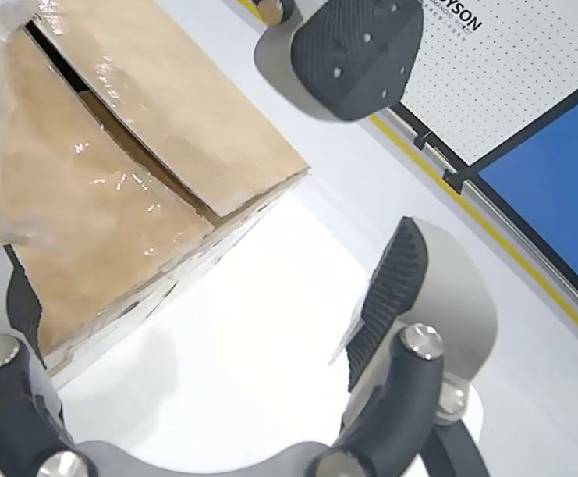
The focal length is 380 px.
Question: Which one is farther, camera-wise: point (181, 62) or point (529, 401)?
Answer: I think point (529, 401).

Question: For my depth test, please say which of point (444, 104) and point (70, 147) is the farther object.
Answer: Point (444, 104) is further away.

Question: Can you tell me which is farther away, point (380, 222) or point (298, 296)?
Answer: That would be point (380, 222).

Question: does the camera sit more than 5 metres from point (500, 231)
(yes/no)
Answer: No.

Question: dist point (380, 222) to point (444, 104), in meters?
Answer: ~0.97 metres

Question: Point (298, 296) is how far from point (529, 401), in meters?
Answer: Approximately 1.71 metres.

